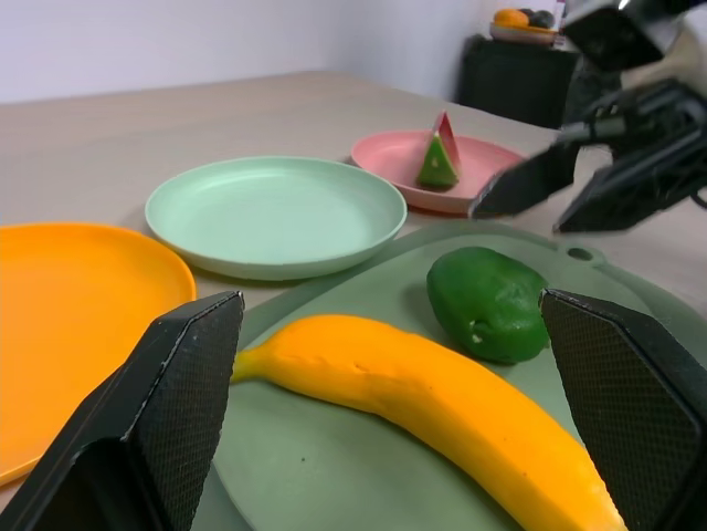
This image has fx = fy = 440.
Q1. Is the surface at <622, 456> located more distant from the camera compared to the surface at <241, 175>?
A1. no

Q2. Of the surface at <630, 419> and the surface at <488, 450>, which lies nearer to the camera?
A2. surface at <630, 419>

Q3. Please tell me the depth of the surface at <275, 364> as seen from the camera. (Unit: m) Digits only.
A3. 0.202

